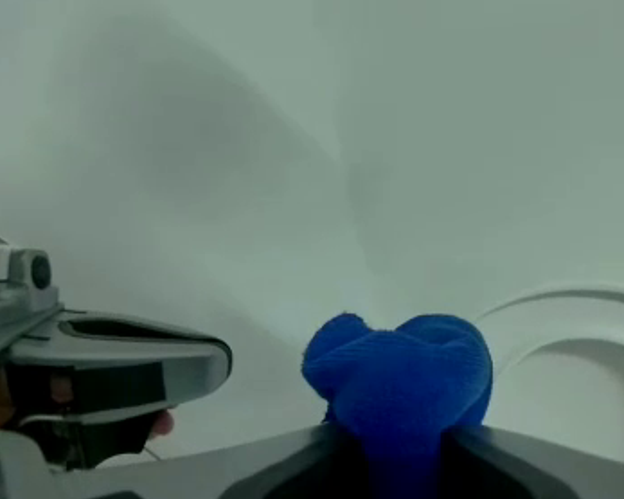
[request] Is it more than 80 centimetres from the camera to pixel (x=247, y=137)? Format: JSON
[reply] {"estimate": false}
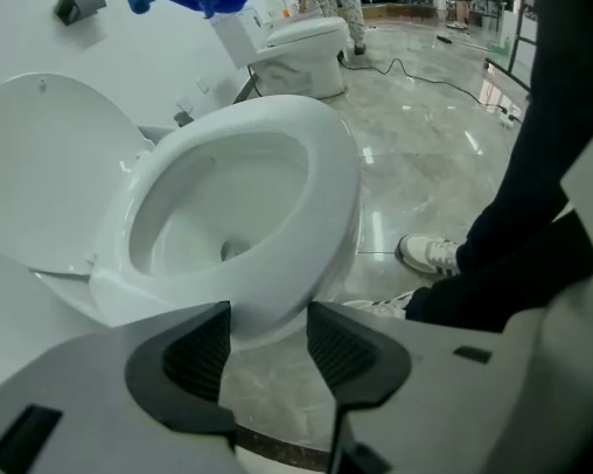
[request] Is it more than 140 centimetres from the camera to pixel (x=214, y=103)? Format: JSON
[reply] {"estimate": false}
